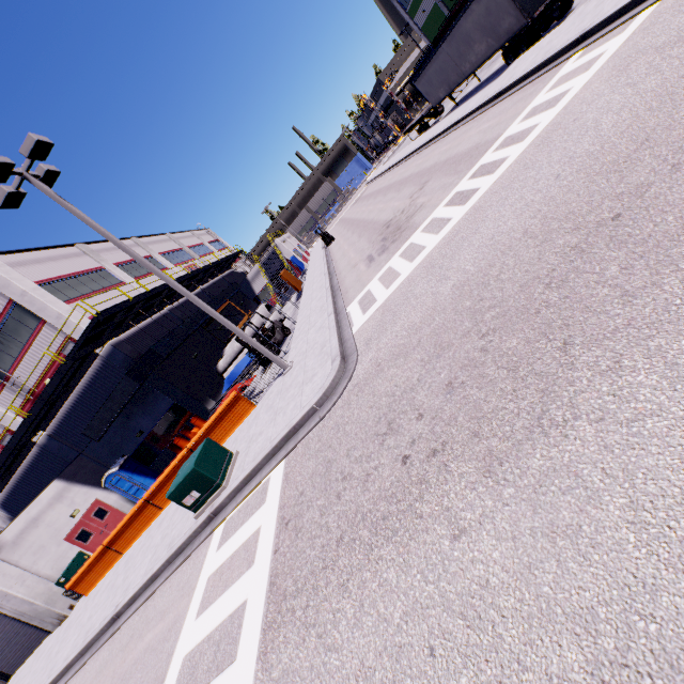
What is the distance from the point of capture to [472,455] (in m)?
3.78

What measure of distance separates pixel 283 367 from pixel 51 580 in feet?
55.4

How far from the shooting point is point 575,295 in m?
4.09

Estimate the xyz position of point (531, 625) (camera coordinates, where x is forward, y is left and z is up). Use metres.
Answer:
(2.42, -1.34, -2.00)

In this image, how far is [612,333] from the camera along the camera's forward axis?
3.38m

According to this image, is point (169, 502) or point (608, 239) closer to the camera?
point (608, 239)

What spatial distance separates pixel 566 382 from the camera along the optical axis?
3.44 meters

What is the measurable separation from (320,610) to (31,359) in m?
24.4

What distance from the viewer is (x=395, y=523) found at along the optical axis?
4039mm

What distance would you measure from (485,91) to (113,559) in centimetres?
2924

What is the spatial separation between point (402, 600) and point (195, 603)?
5809mm

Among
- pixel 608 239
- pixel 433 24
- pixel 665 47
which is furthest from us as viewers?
pixel 433 24

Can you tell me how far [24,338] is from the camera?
1992 centimetres

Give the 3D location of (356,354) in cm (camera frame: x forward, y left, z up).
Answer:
(862, -36, -31)

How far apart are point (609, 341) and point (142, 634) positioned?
11201mm

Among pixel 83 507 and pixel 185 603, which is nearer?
pixel 185 603

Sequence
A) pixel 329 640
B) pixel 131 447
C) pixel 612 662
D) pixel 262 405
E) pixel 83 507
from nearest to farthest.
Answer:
pixel 612 662, pixel 329 640, pixel 262 405, pixel 83 507, pixel 131 447

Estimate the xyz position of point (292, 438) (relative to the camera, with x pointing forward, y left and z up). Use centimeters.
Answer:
(837, 122, -237)

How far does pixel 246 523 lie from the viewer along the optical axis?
24.6 ft

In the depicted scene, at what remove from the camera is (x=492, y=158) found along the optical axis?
10.4 m

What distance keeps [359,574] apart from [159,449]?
2328cm

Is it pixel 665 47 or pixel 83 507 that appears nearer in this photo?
pixel 665 47

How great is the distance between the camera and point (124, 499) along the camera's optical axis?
22.3m
